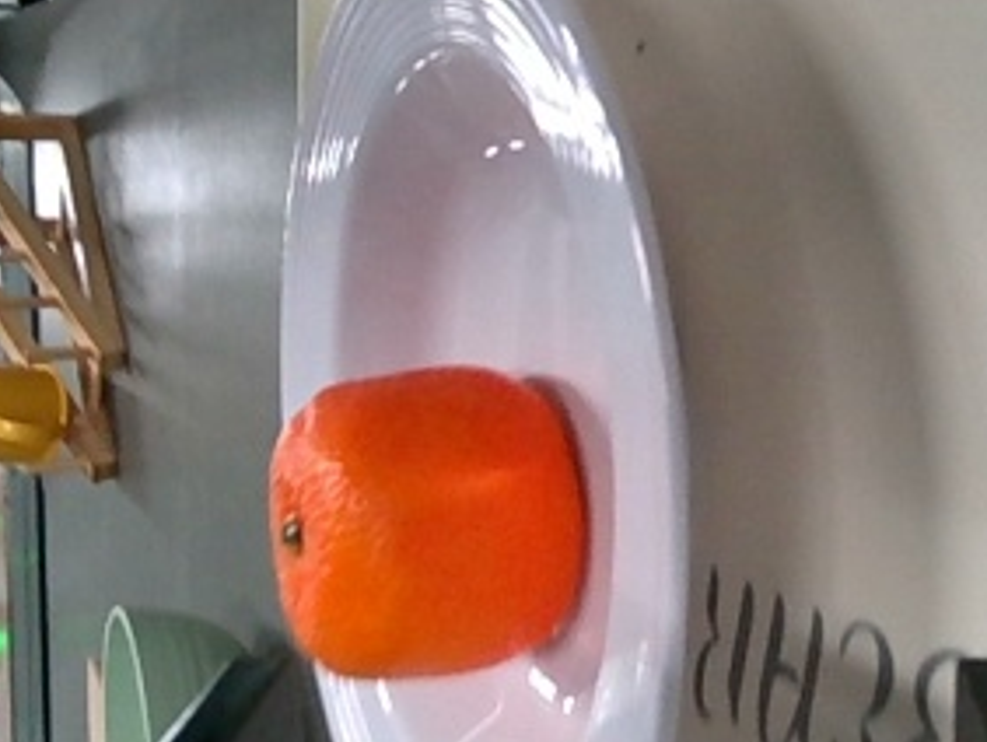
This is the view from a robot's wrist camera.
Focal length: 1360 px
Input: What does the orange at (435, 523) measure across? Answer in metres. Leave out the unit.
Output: 0.065
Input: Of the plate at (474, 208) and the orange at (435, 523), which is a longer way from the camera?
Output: plate
